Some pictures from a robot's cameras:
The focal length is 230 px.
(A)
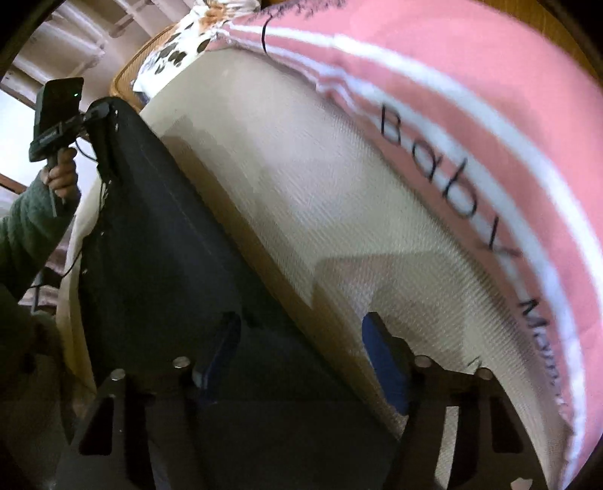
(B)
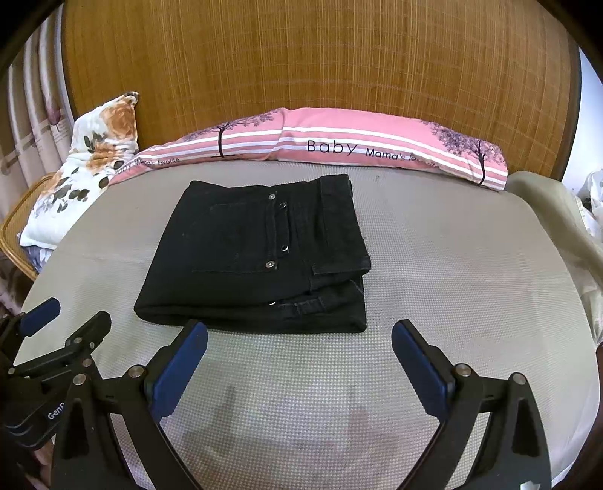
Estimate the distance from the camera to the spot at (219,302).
21.0 centimeters.

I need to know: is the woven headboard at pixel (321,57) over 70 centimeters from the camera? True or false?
False.

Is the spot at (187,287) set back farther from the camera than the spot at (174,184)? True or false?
False.

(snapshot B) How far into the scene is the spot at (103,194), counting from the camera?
46.5 centimeters.

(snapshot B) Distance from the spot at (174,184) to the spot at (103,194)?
28.5 centimeters.

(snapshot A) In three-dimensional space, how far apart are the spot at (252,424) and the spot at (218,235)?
12.5 centimeters.

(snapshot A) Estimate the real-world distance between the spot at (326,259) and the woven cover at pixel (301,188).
5.6 centimeters.

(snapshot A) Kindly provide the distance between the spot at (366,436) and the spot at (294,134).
22.8 centimeters.

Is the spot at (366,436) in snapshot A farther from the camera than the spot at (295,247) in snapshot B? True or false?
False.

